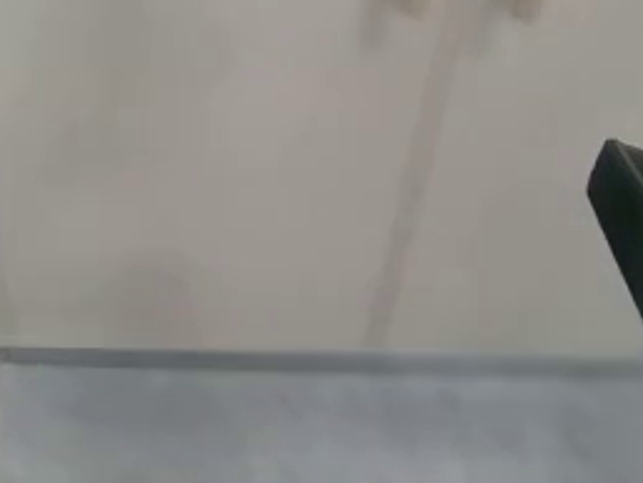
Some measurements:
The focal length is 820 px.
Need to know the nearer one: the surface at x=283, y=21 or the surface at x=529, y=376. Return JSON. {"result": "surface at x=283, y=21"}
Need to know the nearer one: the surface at x=103, y=173 or the surface at x=318, y=331. Return JSON. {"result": "surface at x=103, y=173"}
Need to know the nearer one: the surface at x=574, y=136 or the surface at x=271, y=43. Return JSON. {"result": "surface at x=271, y=43"}
The surface at x=186, y=33 — depth, in inches? Return JSON. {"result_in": 24.0}
